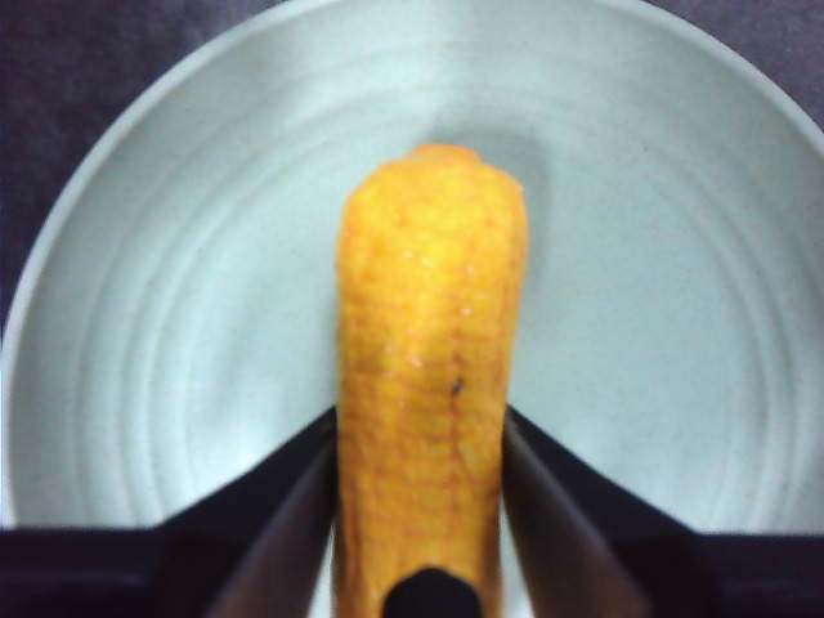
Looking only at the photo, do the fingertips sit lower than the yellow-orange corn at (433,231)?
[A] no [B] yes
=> B
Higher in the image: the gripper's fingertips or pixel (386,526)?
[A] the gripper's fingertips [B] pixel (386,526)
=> A
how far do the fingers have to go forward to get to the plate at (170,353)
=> 1.5 centimetres
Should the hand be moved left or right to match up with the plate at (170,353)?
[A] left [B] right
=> A
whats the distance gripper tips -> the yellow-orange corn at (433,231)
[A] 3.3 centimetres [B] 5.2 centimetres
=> B
